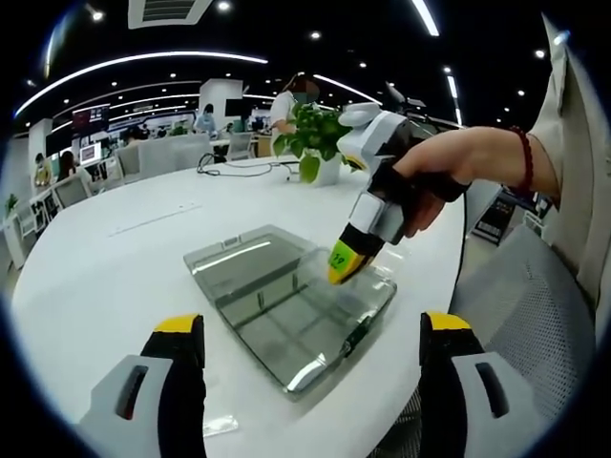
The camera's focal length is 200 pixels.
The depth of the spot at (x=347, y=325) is 8.2 inches.
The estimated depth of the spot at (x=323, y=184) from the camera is 27.7 inches.
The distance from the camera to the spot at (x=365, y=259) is 7.3 inches.
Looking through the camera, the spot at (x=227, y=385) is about 5.1 inches away.
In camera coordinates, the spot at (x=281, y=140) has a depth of 25.0 inches.
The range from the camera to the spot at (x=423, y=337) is 3.2 inches.
